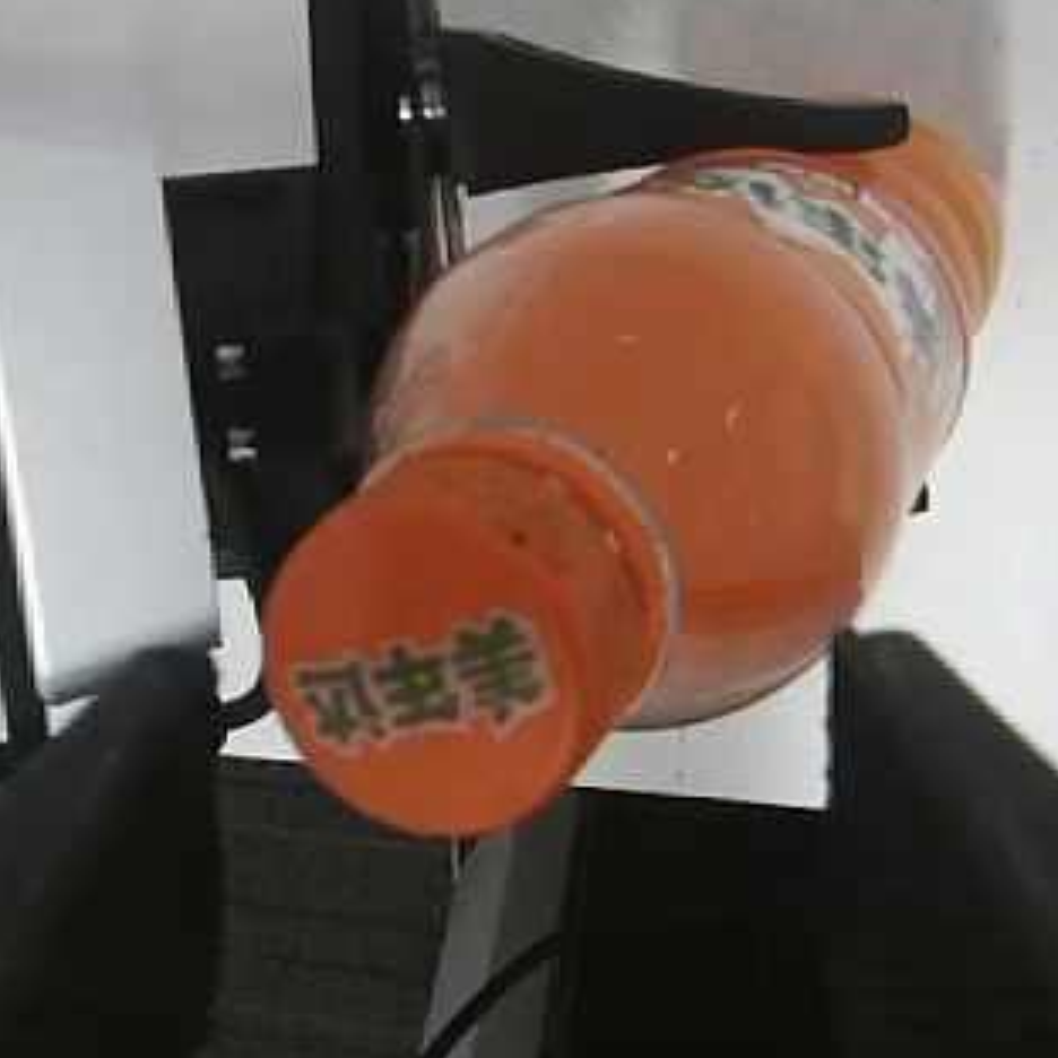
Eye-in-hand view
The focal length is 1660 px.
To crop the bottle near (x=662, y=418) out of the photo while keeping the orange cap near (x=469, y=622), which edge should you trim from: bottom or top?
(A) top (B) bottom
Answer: A
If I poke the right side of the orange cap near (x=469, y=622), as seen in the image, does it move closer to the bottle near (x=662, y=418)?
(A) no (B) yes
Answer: A
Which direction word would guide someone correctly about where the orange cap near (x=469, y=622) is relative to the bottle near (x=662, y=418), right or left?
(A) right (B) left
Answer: B
